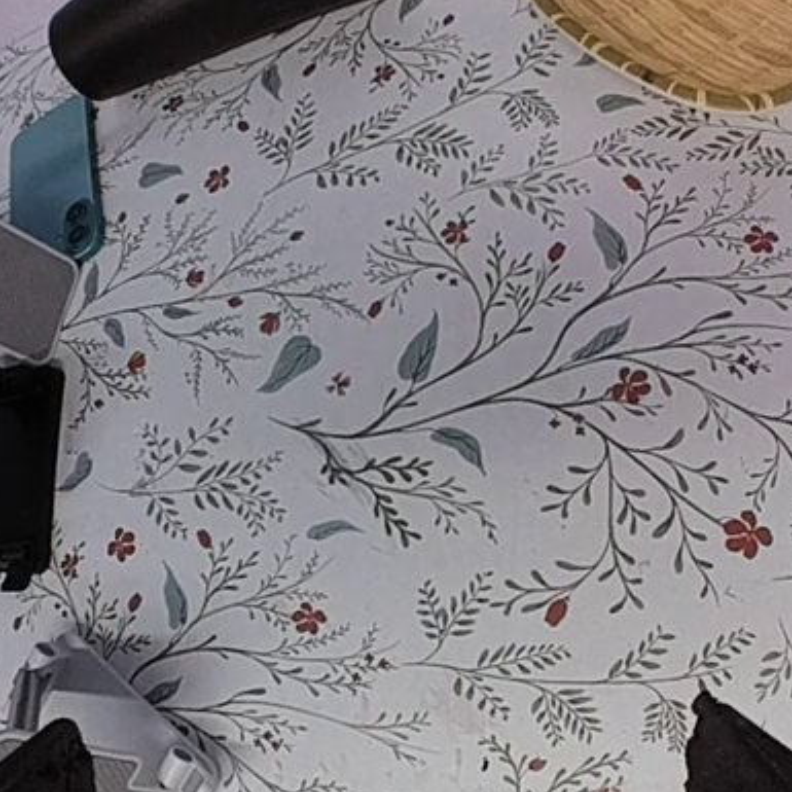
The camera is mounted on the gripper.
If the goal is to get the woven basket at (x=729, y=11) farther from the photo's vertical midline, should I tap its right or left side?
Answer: left
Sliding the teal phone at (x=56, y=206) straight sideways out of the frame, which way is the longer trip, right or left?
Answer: right
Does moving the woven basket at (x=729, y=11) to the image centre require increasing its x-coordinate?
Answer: no
